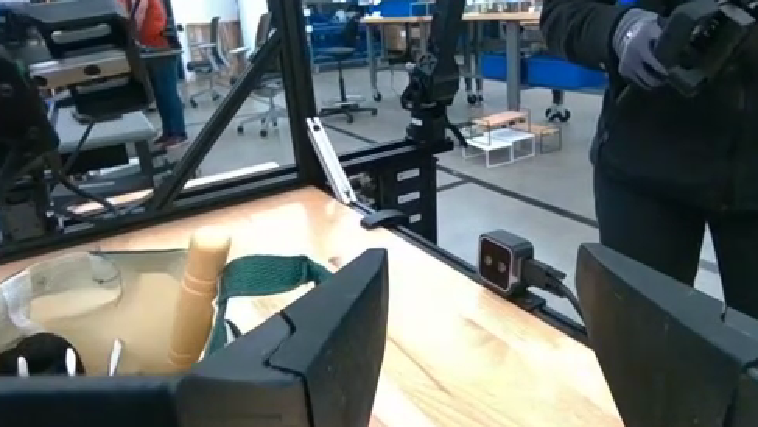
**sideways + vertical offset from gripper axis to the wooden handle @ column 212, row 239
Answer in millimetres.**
It's 109 millimetres to the left and 48 millimetres down.

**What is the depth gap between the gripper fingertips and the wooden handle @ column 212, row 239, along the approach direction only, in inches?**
4.1 inches ahead.

